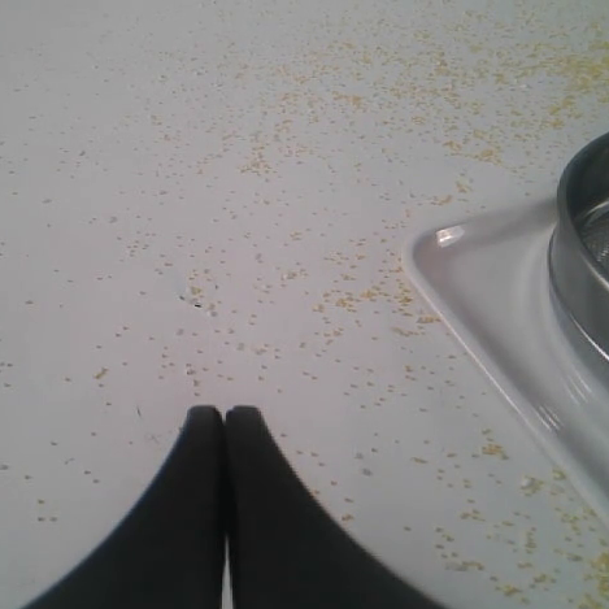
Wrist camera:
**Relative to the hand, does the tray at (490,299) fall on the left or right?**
right

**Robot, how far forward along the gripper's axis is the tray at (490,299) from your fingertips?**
about 19.0cm

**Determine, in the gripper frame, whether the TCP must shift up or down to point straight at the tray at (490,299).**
down

